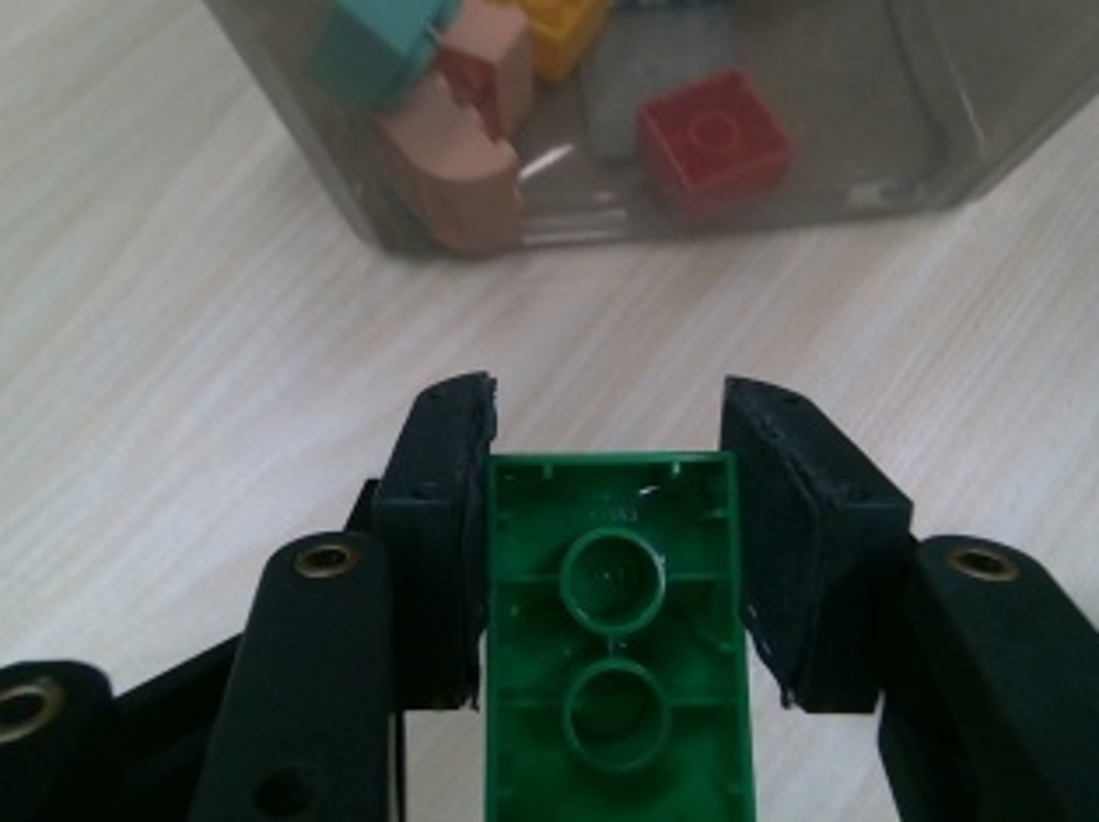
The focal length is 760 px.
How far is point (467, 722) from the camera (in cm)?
18.1
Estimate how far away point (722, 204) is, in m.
0.211
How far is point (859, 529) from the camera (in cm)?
7.5
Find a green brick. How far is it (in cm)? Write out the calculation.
Pixel: (617, 673)
Edges: (488, 636), (743, 636)
Size in the image = 743 - 488 = 255 px
True size ≈ 2.8 cm
Distance from the camera = focal length * true size / size in the image = 760 * 2.8 / 255 = 8.3 cm
